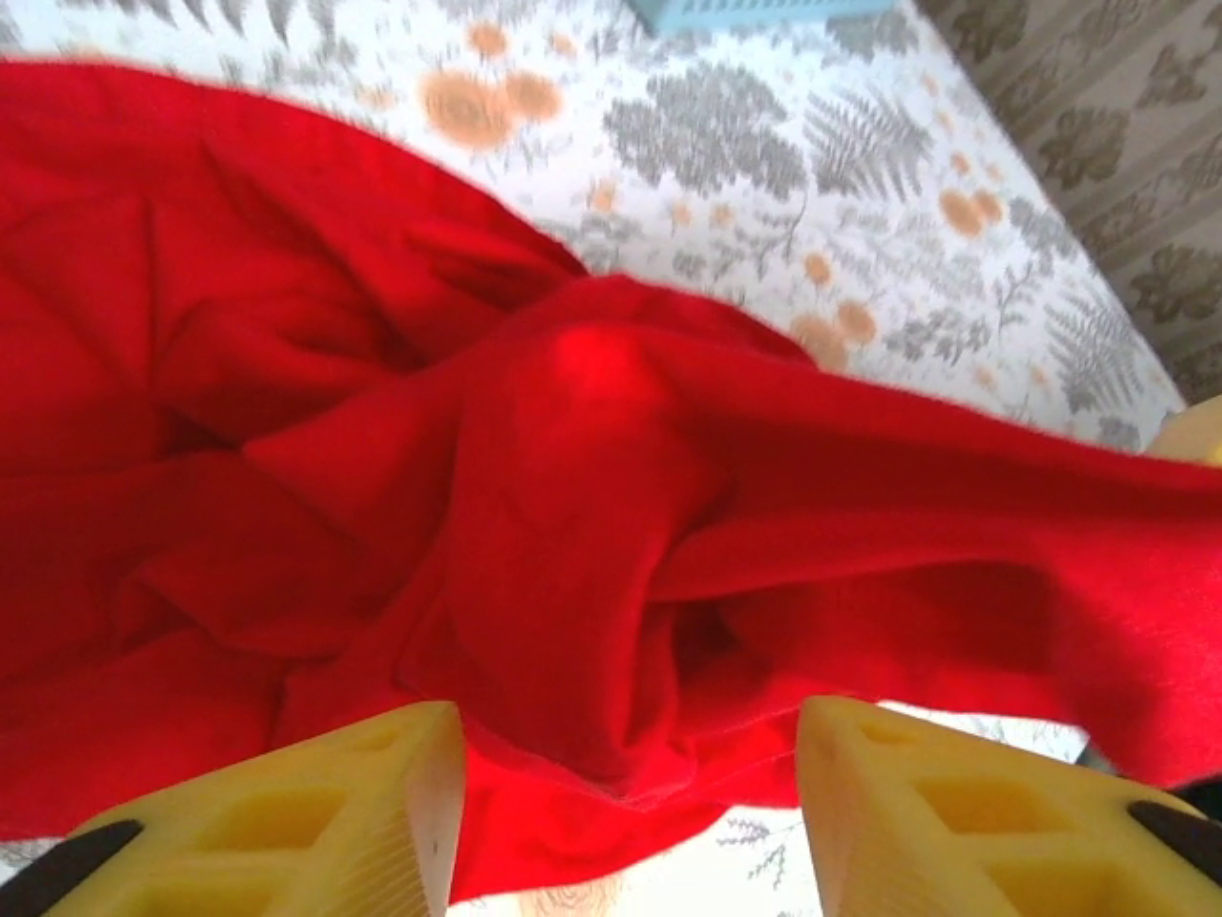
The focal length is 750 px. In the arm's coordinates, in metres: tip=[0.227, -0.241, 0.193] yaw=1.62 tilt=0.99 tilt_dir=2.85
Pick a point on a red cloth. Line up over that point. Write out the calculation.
Red cloth: at (346, 459)
Where the gripper would land: (382, 788)
Offset right in the image: about -0.031 m
Offset up in the image: about 0.079 m
Image right, in the arm's axes = (cos(yaw), sin(yaw)) = (cos(1.62), sin(1.62)) = (-0.049, 0.999)
Image up, in the arm's axes = (-sin(yaw), cos(yaw)) = (-0.999, -0.049)
Move = offset right * image right + offset up * image up = -0.031 * (-0.049, 0.999) + 0.079 * (-0.999, -0.049) = (-0.077, -0.035) m
Target = tip + move = (0.227, -0.241) + (-0.077, -0.035) = (0.150, -0.276) m
Distance to move = sqrt((-0.077)^2 + (-0.035)^2) = 0.085 m
Already lined up (within 0.02 m)? 0.085 >= 0.02, so no
